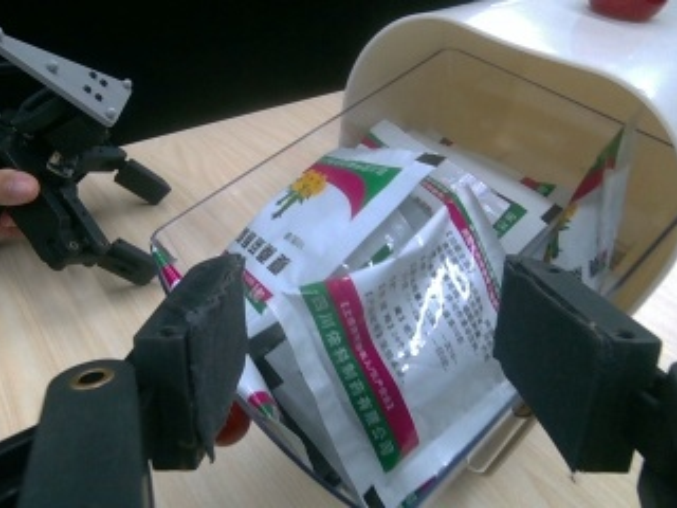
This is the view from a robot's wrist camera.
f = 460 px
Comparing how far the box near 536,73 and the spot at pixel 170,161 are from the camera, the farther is the spot at pixel 170,161.
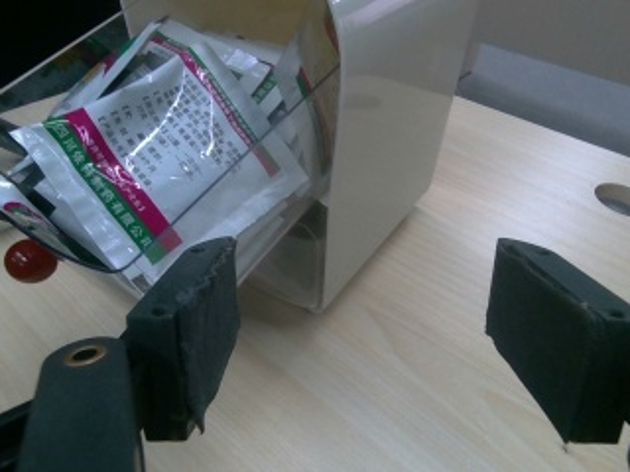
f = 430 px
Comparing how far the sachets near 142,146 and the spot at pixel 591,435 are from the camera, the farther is the sachets near 142,146.
